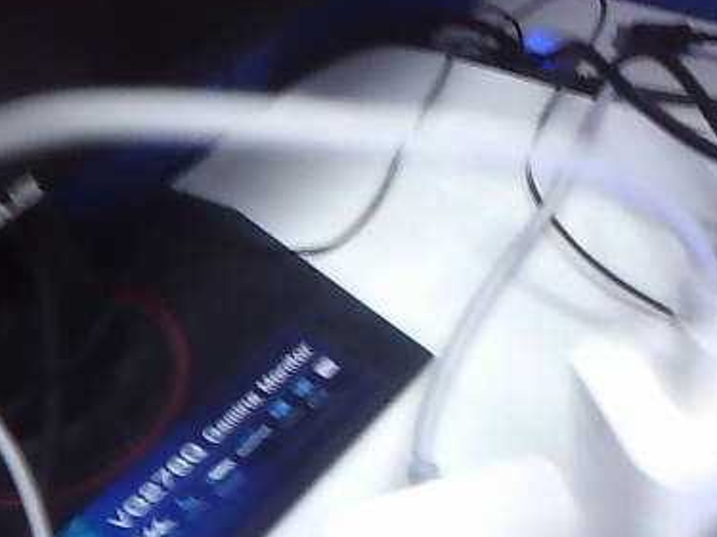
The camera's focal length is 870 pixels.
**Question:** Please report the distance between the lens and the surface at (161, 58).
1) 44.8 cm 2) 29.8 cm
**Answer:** 2

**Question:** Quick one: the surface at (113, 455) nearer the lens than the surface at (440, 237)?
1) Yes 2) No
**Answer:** 1

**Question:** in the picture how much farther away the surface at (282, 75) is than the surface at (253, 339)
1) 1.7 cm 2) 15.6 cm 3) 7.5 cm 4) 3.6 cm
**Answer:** 2

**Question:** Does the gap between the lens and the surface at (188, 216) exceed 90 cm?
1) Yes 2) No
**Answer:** 2

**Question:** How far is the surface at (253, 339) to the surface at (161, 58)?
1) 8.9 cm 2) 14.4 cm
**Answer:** 2

